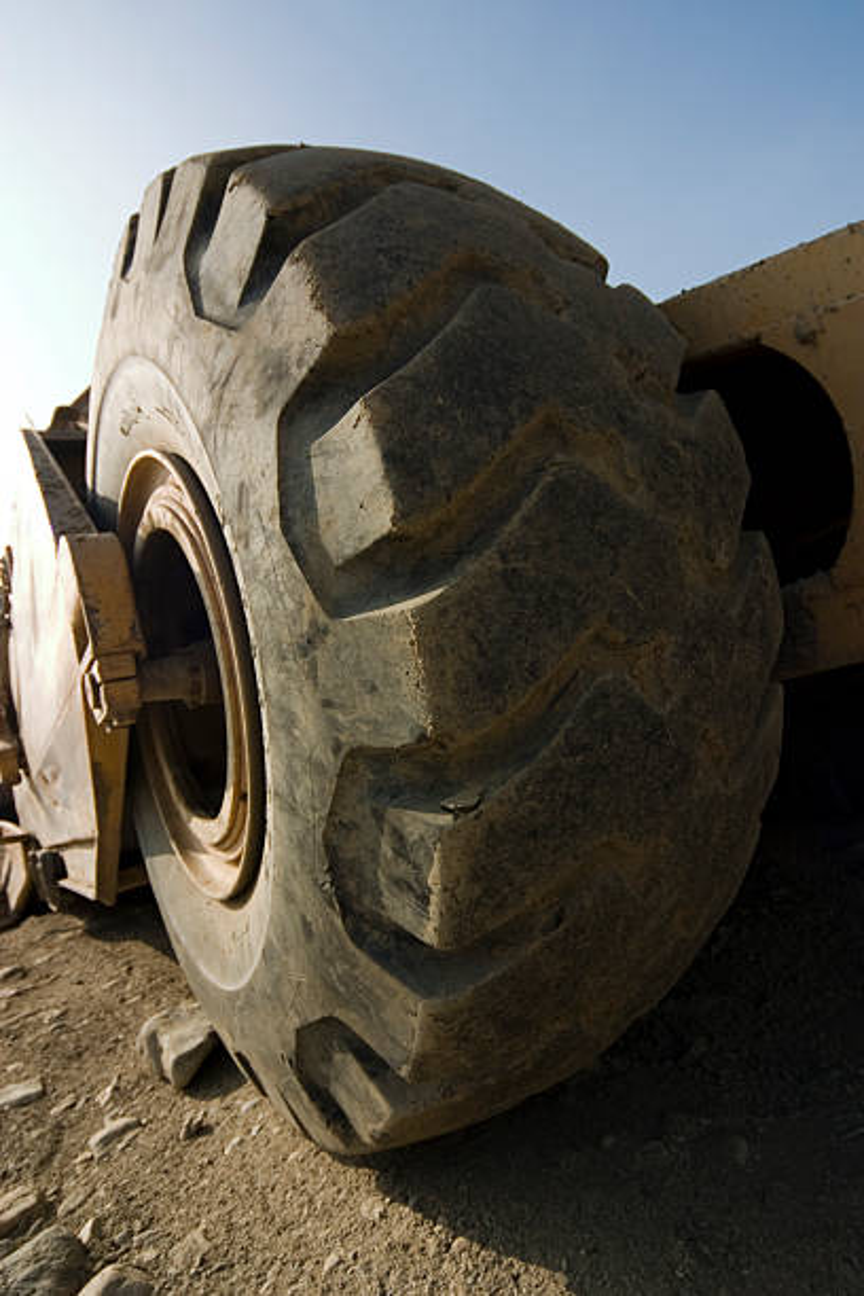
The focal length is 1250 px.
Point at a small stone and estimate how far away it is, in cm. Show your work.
Location: (176, 1042)
Edges: (159, 1078), (195, 1004)
Span in pixels = √((195 - 159)² + (1078 - 1004)²) = 82 px
Real span ≈ 13.2 cm
Depth = focal length · real span / span in pixels = 1250 · 13.2 / 82 = 201.2 cm
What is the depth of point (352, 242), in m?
1.46
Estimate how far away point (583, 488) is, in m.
1.39
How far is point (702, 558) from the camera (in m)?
1.48
